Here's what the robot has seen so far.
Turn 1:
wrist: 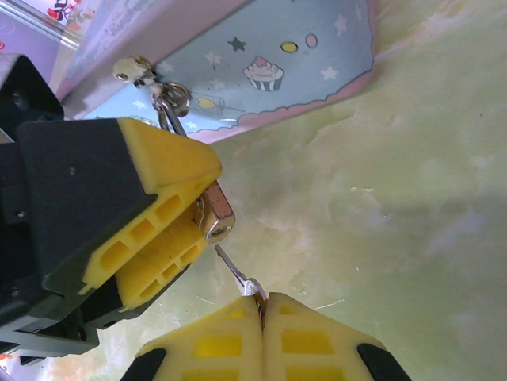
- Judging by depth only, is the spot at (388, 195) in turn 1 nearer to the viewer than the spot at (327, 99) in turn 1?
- Yes
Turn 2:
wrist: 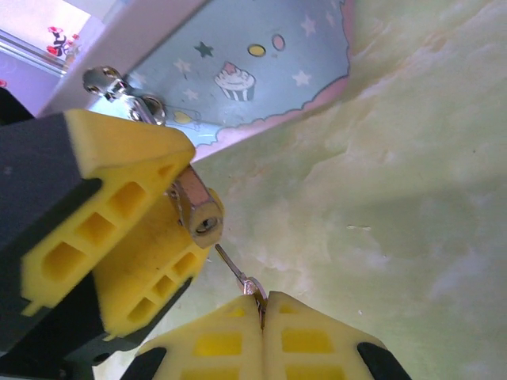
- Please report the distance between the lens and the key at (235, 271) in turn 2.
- Approx. 17.1 cm
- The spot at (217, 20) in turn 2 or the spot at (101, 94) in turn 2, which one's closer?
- The spot at (217, 20) in turn 2
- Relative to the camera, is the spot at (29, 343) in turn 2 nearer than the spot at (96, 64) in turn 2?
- Yes
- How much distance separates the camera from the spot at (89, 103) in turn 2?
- Approx. 14.6 cm
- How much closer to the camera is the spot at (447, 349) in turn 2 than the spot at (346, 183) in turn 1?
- 4.1 cm
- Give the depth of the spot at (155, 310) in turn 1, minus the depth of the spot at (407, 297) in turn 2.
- 10.1 cm
